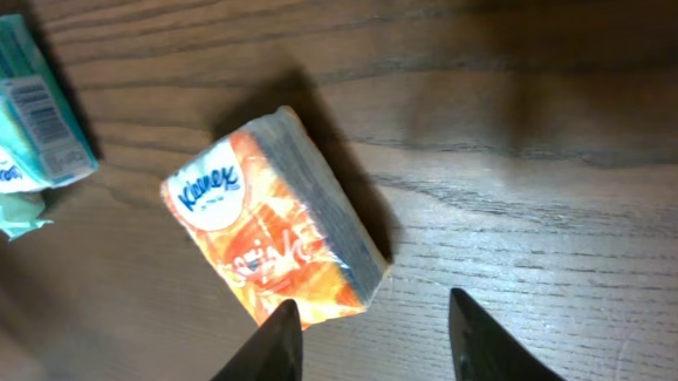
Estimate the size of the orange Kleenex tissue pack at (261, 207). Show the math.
Real size: about 6.9 cm
Edges: (220, 141), (330, 318)
Apparent size = sqrt((330 - 220)^2 + (318 - 141)^2) = 208 px
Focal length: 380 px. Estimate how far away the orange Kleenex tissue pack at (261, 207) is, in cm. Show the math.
Depth = focal length * real size / apparent size = 380 * 6.9 / 208 = 12.6 cm
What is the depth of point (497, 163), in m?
0.116
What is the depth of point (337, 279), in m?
0.124
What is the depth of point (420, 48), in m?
0.110
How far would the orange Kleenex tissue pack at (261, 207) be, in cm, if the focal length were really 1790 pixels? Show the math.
Depth = focal length * real size / apparent size = 1790 * 6.9 / 208 = 59.4 cm
